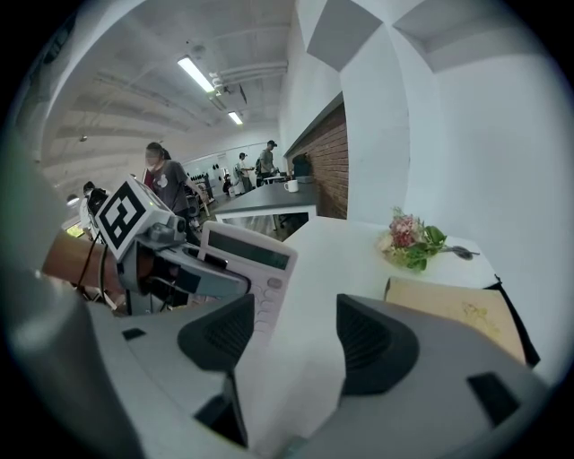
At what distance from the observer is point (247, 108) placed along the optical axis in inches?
126.03

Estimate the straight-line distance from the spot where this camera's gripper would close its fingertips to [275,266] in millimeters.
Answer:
27

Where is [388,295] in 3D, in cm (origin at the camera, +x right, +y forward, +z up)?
(14.8, 17.3, -11.0)

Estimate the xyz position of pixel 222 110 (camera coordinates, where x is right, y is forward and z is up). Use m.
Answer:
(-2.010, 2.802, 3.233)

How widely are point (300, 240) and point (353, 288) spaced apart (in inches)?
8.28

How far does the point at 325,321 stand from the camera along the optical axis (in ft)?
0.577

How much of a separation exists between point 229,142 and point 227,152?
1.131 ft

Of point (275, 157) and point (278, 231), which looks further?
point (275, 157)

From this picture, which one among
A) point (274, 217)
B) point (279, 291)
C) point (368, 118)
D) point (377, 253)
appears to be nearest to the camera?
point (279, 291)

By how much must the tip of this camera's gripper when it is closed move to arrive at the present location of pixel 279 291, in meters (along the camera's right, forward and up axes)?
(-0.009, 0.024, -0.015)

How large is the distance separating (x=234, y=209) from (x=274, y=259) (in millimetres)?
894

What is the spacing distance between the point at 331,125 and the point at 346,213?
0.905 metres

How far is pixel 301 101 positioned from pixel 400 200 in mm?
1824

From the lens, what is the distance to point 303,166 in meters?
2.221

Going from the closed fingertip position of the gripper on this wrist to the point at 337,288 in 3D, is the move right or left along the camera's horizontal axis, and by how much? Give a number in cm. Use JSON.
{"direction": "right", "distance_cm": 8.6}

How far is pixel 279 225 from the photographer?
7.763 feet

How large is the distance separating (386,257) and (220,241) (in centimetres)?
32.6

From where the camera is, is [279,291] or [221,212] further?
[221,212]

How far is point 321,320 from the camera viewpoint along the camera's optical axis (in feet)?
0.585

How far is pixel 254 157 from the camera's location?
4169 millimetres

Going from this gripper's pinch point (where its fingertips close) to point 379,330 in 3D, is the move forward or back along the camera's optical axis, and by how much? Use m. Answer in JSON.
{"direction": "back", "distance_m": 0.062}

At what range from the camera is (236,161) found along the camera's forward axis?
13.694ft

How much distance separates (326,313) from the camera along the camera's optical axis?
0.619 ft

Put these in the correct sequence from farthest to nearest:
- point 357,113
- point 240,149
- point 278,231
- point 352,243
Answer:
point 240,149
point 278,231
point 357,113
point 352,243

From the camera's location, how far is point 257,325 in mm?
127

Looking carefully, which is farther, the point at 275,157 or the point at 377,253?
the point at 275,157

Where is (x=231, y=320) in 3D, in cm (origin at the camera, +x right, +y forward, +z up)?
(-3.6, 6.3, -5.4)
